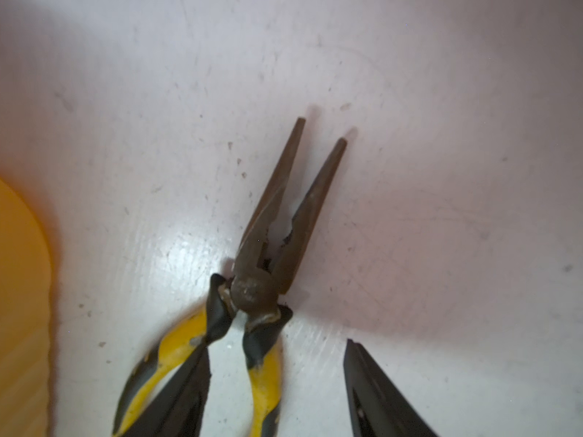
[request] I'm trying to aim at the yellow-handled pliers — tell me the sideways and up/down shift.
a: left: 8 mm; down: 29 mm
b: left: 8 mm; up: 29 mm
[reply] b
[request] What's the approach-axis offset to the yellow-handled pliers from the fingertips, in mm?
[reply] 8 mm.
